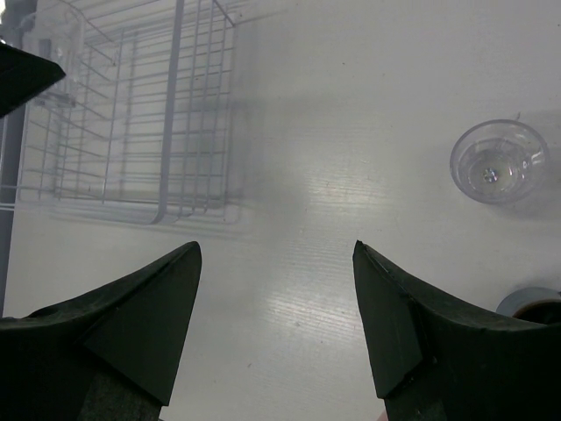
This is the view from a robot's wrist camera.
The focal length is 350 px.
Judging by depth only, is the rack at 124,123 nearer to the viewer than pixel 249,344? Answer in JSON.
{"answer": false}
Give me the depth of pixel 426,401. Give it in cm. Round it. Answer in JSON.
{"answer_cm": 7}
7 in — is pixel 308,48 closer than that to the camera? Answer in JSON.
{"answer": false}
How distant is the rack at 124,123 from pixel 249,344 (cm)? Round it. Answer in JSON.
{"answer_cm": 39}
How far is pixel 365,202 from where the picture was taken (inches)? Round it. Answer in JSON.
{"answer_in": 14}
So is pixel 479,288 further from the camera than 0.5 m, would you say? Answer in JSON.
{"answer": false}
